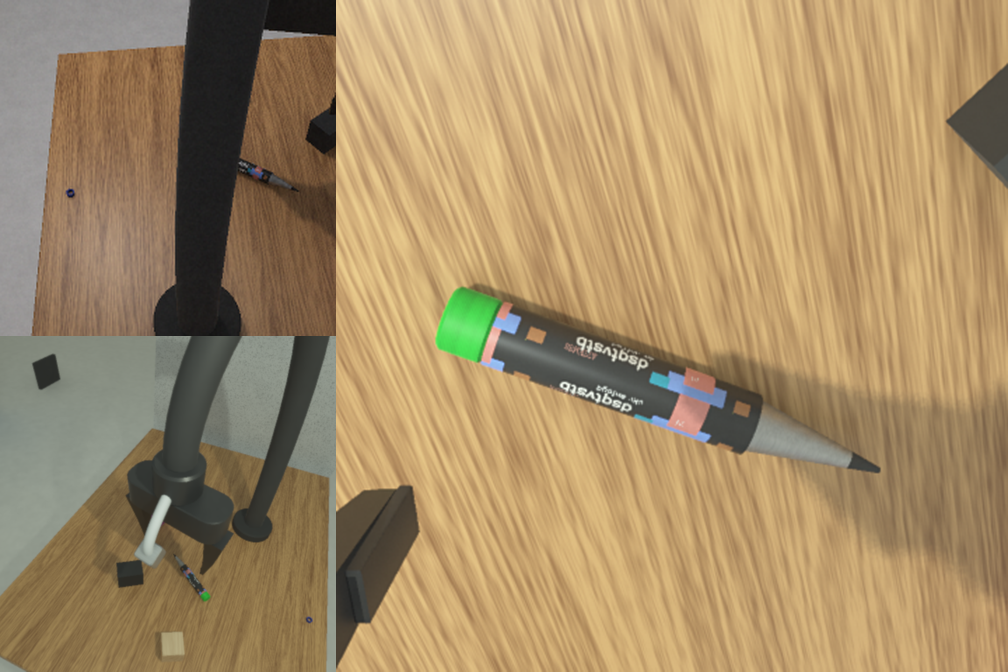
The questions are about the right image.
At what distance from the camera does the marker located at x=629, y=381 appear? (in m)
0.201 metres.
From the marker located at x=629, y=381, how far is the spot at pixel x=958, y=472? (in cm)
9.5 centimetres.
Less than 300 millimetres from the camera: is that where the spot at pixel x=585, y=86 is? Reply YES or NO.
YES.
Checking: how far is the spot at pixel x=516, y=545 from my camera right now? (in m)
0.245 metres.
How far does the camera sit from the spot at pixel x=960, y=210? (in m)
0.193 metres.
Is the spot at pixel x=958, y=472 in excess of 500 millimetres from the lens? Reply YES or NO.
NO.
